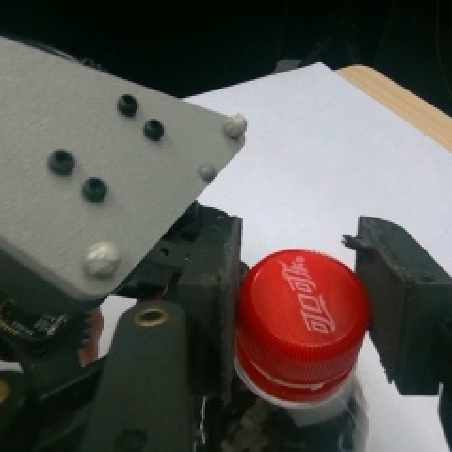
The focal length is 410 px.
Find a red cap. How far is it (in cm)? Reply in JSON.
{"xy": [304, 304], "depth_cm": 10.5}
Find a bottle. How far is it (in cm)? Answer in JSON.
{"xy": [298, 405], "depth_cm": 11.0}
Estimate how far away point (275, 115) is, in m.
0.498
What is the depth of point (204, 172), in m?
0.079
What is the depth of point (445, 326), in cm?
9.1
